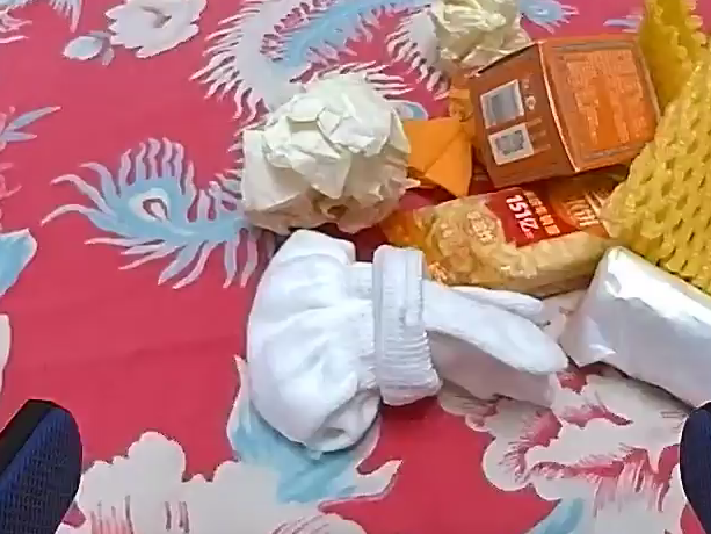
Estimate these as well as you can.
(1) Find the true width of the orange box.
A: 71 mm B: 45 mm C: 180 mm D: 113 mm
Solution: B
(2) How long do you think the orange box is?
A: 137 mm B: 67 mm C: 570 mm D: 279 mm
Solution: B
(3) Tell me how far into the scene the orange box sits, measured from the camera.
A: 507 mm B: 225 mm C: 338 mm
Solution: B
